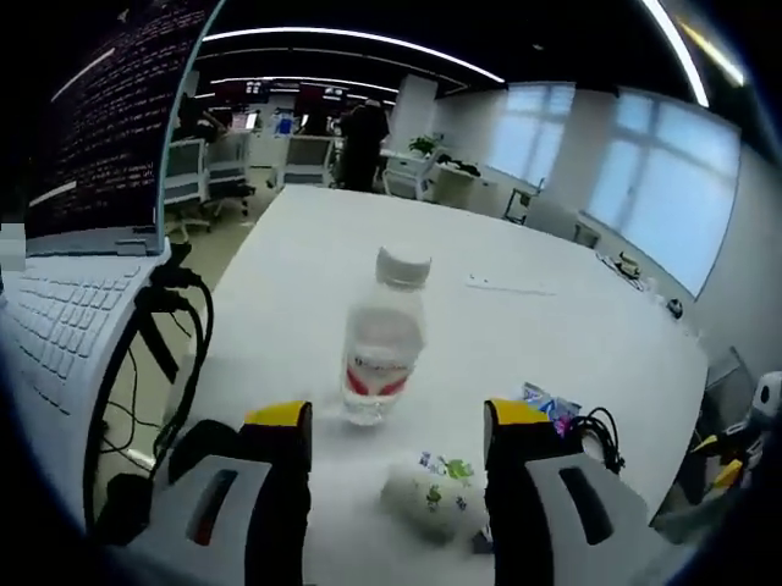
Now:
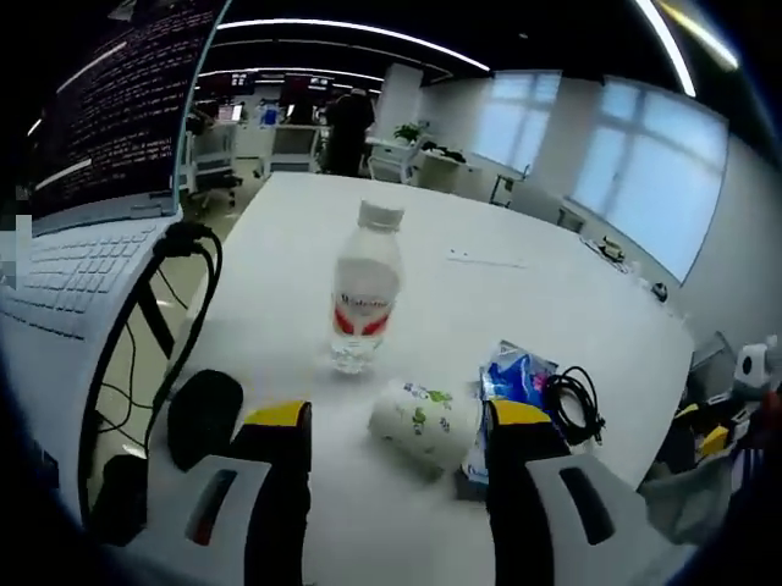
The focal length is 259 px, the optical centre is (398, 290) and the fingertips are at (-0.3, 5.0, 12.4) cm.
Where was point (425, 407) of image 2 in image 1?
[442, 484]
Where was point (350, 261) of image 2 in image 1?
[365, 314]
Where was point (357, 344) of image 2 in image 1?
[372, 403]
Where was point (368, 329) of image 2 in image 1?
[385, 389]
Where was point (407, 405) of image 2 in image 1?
[423, 480]
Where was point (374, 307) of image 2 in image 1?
[392, 370]
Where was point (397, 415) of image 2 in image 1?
[412, 488]
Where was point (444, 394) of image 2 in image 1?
[464, 467]
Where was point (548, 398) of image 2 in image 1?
[569, 439]
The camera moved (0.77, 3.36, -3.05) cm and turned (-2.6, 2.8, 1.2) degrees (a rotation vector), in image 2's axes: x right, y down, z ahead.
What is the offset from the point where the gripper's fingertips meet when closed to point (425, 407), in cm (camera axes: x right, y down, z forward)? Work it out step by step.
In image 1: (442, 484)
Lens distortion: too large to triangulate
Depth by eye ≈ 18.0 cm
Right of the camera ≈ 2.1 cm
Down from the camera ≈ 8.8 cm
Offset = (right, down, depth) − fingertips = (2.1, 8.8, 18.0) − (-0.3, 5.0, 12.4) = (2.4, 3.8, 5.6) cm
Between the fingers? no
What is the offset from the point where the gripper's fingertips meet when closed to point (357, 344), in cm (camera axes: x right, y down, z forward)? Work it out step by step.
In image 1: (372, 403)
Lens distortion: too large to triangulate
Depth by eye ≈ 22.8 cm
Right of the camera ≈ -3.7 cm
Down from the camera ≈ 4.9 cm
Offset = (right, down, depth) − fingertips = (-3.7, 4.9, 22.8) − (-0.3, 5.0, 12.4) = (-3.4, -0.1, 10.4) cm
Between the fingers? no
